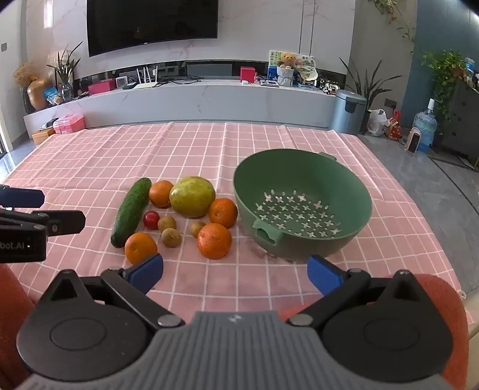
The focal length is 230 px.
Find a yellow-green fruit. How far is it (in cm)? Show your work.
Location: (192, 195)
Endpoints: (181, 214), (201, 177)
Apparent span = sqrt((201 - 181)**2 + (214 - 177)**2) = 42 px
Real span ~ 6.3 cm
Depth = focal length * real span / apparent span = 230 * 6.3 / 42 = 34.5 cm
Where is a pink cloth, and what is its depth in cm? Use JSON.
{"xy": [87, 171], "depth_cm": 44.2}
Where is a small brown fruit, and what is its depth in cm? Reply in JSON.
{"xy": [197, 226], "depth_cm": 30.3}
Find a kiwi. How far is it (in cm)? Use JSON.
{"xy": [170, 236], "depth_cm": 28.9}
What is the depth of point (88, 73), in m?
1.584
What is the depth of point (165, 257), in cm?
28.7
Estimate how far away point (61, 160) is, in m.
0.489
